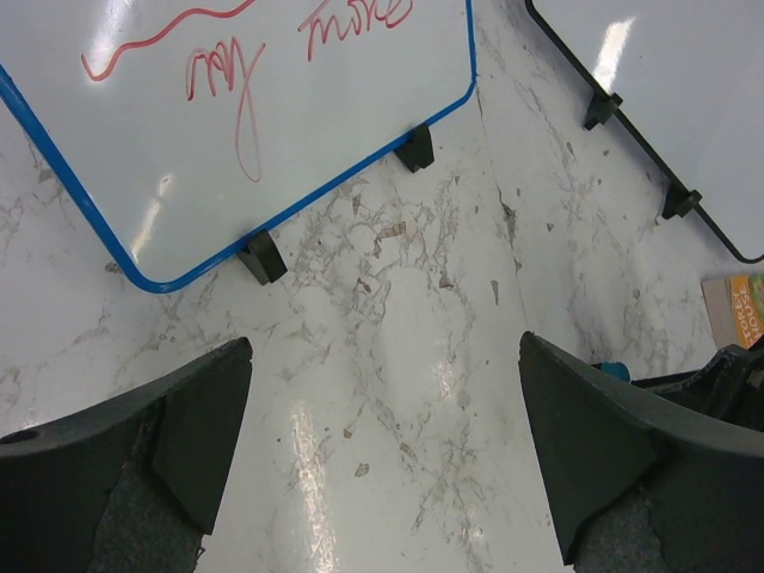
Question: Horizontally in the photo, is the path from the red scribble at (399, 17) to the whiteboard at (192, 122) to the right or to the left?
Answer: left

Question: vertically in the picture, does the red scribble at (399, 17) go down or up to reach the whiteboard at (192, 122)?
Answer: down

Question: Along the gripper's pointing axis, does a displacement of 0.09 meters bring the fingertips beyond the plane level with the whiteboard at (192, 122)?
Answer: no

